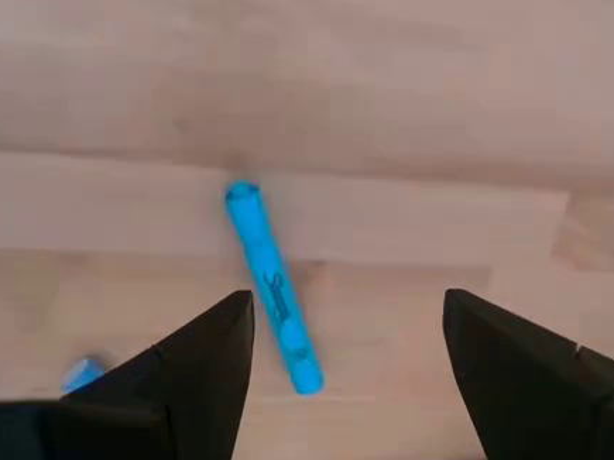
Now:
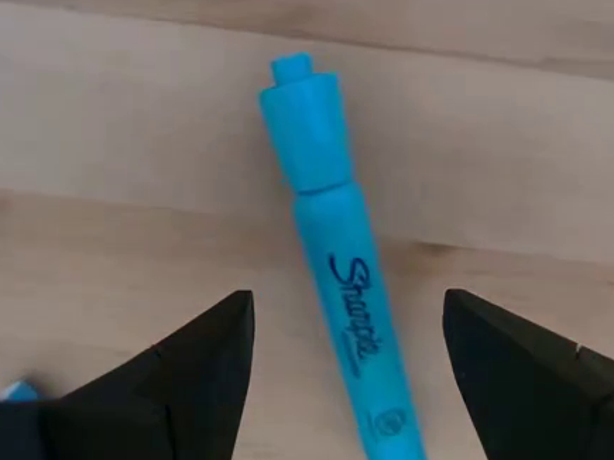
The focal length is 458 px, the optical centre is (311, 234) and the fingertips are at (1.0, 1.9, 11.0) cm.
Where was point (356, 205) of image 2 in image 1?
[273, 248]
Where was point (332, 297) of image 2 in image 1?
[265, 292]
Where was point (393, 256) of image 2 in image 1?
[295, 269]
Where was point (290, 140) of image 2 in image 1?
[239, 223]
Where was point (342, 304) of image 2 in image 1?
[270, 295]
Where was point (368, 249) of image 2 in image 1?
[282, 268]
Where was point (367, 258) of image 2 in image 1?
[281, 273]
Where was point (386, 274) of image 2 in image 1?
[291, 279]
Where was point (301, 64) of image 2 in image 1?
[245, 189]
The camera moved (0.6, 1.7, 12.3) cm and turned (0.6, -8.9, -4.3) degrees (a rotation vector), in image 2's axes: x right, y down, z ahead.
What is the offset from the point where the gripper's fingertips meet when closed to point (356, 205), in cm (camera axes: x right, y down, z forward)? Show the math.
In image 1: (273, 248)
Lens distortion: small
Without the rotation = (273, 248) rotated by (-0.6, 8.9, 4.3) degrees = (343, 253)
Shift in y = 253 − 205 = 48 px
Pixels from centre = 253 − 234 = 19 px
Depth = (focal length × move down − pixels from centre × move ahead) ÷ shift = (458 × 1.7 − 19 × 12.3) ÷ 48 = (778.6 − 233.7) ÷ 48 = 544.9 ÷ 48 = 11.4 cm
Right of the camera = (x − centre x) × depth ÷ focal length = (356 − 311) × 11.4 ÷ 458 = 1.1 cm
Down from the camera = (y − centre y) × depth ÷ focal length = (205 − 234) × 11.4 ÷ 458 = -0.7 cm
From the fingertips = (right, down, depth) − fingertips = (1.1, -0.7, 11.4) − (1.0, 1.9, 11.0) = (0.1, -2.6, 0.4) cm
Would the fingertips close on that exact spot? no
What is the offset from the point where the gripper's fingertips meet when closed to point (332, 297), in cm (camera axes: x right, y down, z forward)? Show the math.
In image 1: (265, 292)
Lens distortion: small
Without the rotation = (265, 292) rotated by (-0.6, 8.9, 4.3) degrees = (332, 296)
Shift in y = 296 − 297 = -1 px, too small to triangulate
Estimated depth ≈ 11.5 cm
Right of the camera = (x − centre x) × depth ÷ focal length = (332 − 311) × 11.5 ÷ 458 = 0.5 cm
Down from the camera = (y − centre y) × depth ÷ focal length = (297 − 234) × 11.5 ÷ 458 = 1.6 cm
From the fingertips = (right, down, depth) − fingertips = (0.5, 1.6, 11.5) − (1.0, 1.9, 11.0) = (-0.5, -0.3, 0.5) cm
Would the fingertips close on that exact spot? maybe
